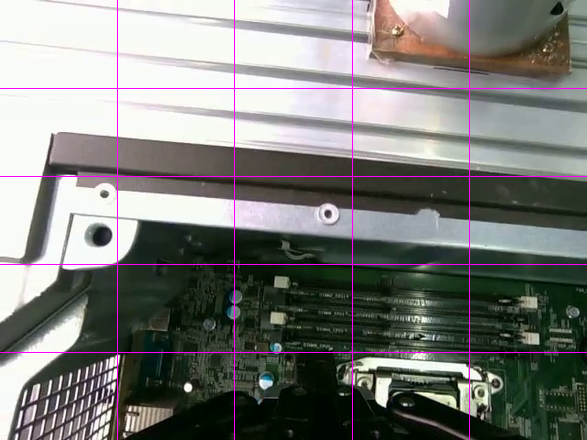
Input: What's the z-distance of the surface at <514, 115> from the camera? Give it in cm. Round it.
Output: 28
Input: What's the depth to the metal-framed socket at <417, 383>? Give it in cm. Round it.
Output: 21
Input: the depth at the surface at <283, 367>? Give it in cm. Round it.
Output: 22
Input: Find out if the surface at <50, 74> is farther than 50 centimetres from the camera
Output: No.
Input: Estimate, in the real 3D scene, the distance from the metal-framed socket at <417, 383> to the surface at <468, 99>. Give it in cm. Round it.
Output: 21
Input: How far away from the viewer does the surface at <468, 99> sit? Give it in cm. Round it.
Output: 28
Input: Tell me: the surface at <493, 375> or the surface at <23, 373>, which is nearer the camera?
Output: surface at <23, 373>
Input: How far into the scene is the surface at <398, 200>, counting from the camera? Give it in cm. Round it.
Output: 8
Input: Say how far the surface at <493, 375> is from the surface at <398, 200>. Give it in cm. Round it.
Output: 19
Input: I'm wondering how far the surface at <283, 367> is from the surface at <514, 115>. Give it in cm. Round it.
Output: 25
